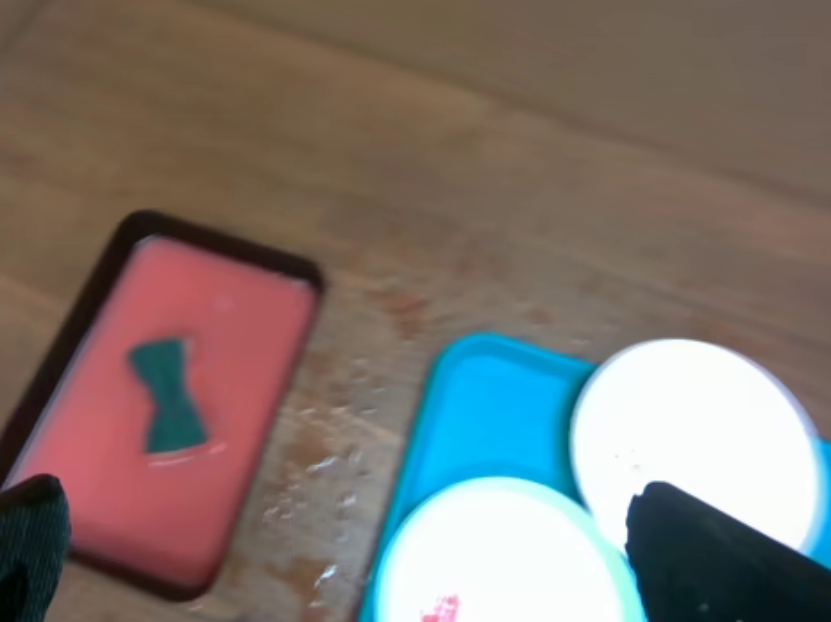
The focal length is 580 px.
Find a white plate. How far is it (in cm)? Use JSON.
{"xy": [692, 422], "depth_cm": 46.8}
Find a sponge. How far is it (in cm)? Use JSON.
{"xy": [159, 356], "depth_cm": 47.8}
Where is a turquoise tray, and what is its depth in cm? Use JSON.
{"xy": [497, 374], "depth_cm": 48.8}
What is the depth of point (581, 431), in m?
0.442
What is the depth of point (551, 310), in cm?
51.6
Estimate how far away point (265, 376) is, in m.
0.474
